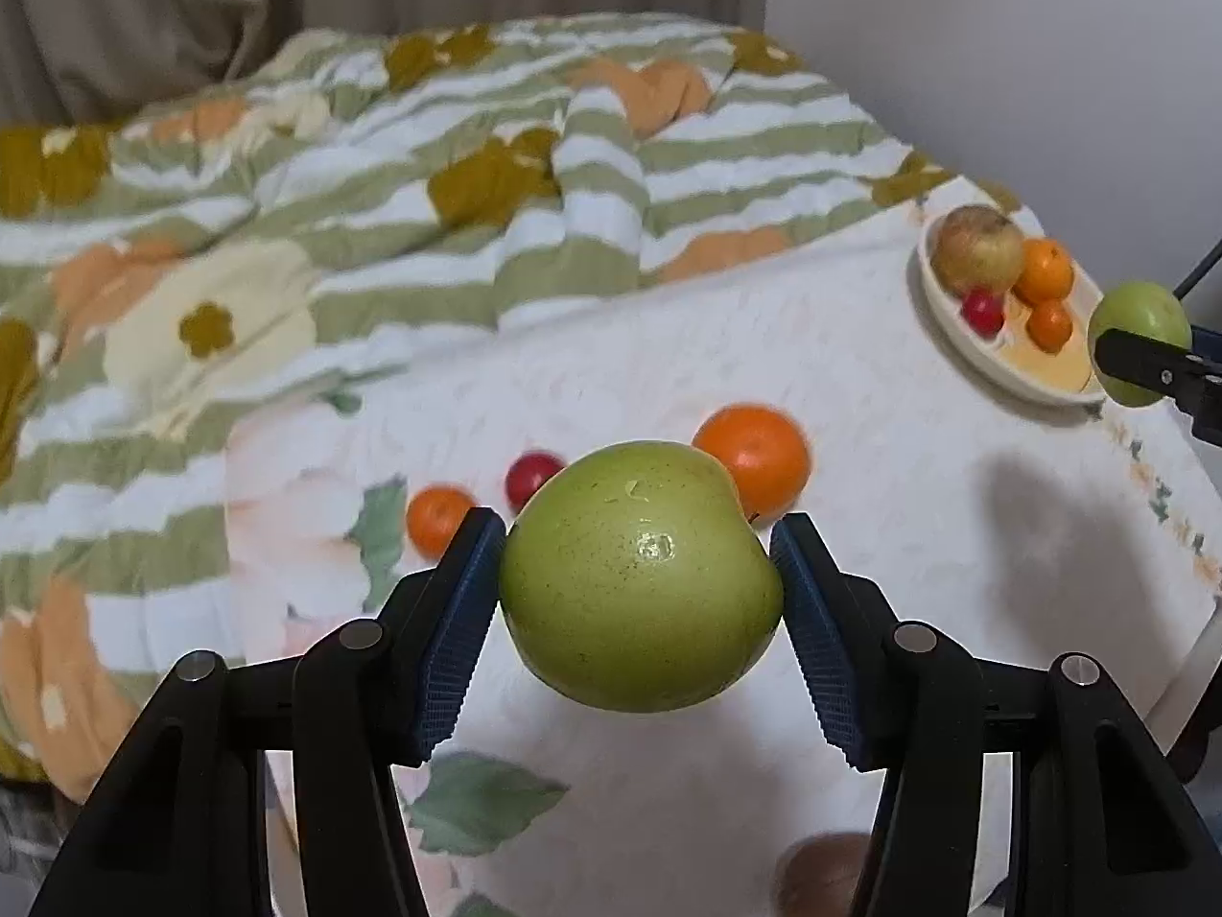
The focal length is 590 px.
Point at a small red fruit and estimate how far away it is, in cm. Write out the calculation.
Position in the image: (519, 470)
Edge pixels: (506, 497), (550, 453)
Apparent span = √((550 − 506)² + (497 − 453)²) = 62 px
Physical span ≈ 2.9 cm
Distance = focal length × physical span / apparent span = 590 × 2.9 / 62 = 27.6 cm
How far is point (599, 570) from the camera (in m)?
0.097
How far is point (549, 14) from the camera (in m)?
1.208
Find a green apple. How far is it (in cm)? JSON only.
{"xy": [642, 596], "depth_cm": 9.4}
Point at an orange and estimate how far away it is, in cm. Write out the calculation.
Position in the image: (753, 439)
Edge pixels: (724, 407), (795, 500)
Apparent span = √((795 − 724)² + (500 − 407)²) = 117 px
Physical span ≈ 5.5 cm
Distance = focal length × physical span / apparent span = 590 × 5.5 / 117 = 27.7 cm
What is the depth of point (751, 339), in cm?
36.0
